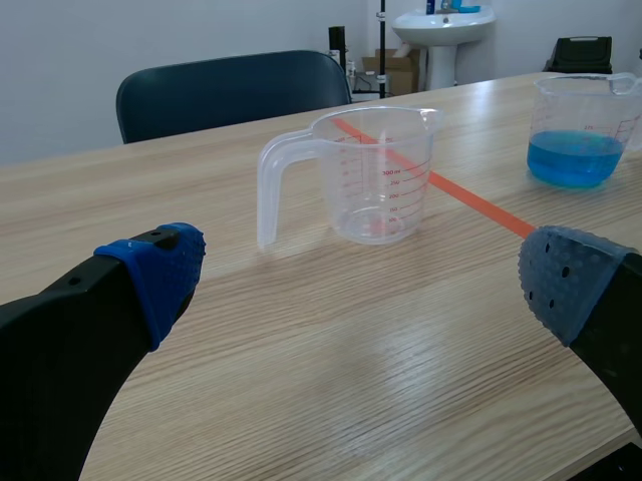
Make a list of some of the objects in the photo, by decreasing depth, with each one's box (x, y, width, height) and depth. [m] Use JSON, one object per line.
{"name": "cardboard box", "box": [362, 49, 58, 47], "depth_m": 2.418}
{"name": "white pedestal sink", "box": [392, 6, 104, 84], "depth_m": 2.049}
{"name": "dark blue chair", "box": [116, 51, 235, 92], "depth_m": 0.675}
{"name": "blue liquid", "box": [528, 130, 97, 57], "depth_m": 0.361}
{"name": "clear plastic measuring cup", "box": [528, 73, 114, 114], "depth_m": 0.341}
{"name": "clear plastic measuring cup", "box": [258, 106, 184, 143], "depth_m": 0.261}

